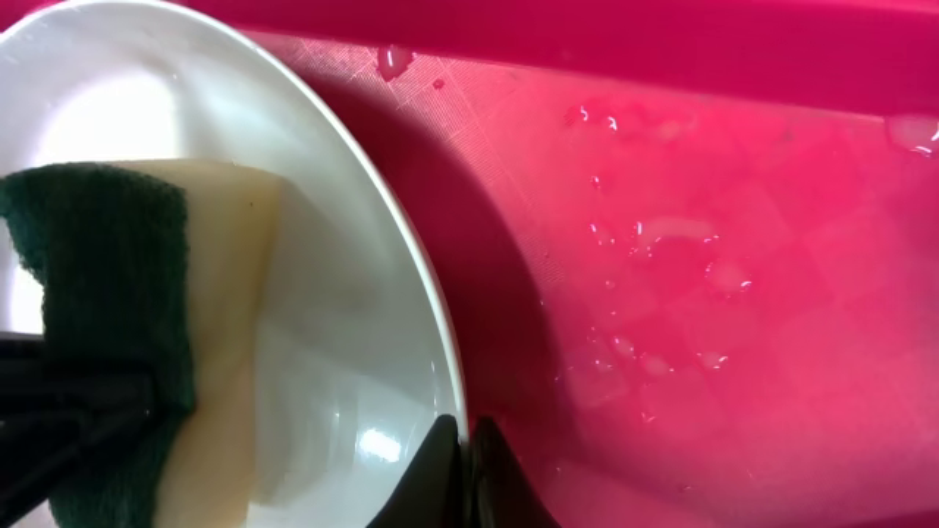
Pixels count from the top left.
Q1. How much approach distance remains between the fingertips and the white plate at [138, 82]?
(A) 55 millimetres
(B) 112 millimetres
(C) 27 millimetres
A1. A

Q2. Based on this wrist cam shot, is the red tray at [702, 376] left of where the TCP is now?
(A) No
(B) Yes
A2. A

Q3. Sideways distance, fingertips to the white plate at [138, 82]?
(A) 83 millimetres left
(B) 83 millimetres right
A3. A

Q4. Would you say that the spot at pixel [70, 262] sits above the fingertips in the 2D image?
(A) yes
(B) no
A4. A

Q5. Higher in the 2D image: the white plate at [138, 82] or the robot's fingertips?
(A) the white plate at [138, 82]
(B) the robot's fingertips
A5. A

